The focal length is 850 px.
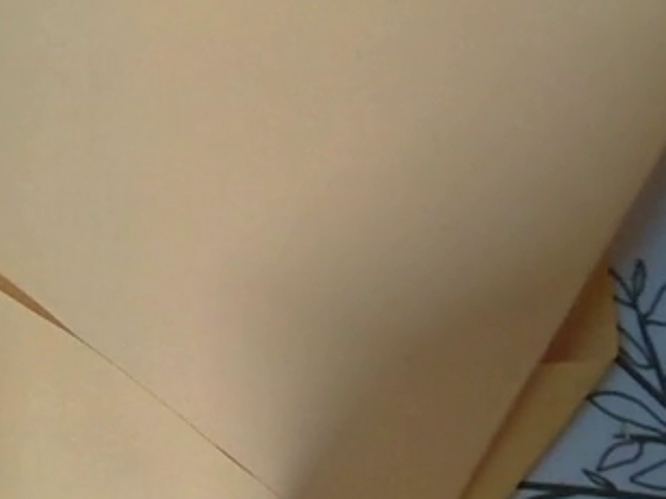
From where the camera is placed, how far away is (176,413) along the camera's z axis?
93mm

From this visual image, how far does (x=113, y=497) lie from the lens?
0.105 meters

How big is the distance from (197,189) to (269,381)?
2.0 centimetres

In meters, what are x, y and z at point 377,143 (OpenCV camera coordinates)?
(0.003, -0.008, 0.067)

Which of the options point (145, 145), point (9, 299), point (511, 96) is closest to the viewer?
point (511, 96)

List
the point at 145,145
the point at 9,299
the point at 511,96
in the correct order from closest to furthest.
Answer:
the point at 511,96 → the point at 145,145 → the point at 9,299

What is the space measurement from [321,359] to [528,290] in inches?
0.89

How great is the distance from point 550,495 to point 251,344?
1.21 inches

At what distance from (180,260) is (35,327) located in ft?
0.106

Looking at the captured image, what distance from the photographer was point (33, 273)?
0.338 ft

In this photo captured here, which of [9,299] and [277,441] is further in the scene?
[9,299]

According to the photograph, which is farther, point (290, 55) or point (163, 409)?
point (163, 409)

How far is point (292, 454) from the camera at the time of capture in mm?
83

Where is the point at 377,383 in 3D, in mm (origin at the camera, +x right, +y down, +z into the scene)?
(4, 12, 74)

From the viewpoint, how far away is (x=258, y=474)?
87 mm

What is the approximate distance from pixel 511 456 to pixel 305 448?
22 millimetres

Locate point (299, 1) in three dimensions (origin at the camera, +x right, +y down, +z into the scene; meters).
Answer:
(-0.003, -0.020, 0.068)

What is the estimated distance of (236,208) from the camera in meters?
0.078

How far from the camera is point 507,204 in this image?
6.2cm

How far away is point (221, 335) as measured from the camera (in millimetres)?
84

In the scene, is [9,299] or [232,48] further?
[9,299]

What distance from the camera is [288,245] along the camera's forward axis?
0.075m

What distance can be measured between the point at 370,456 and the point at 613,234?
0.103ft
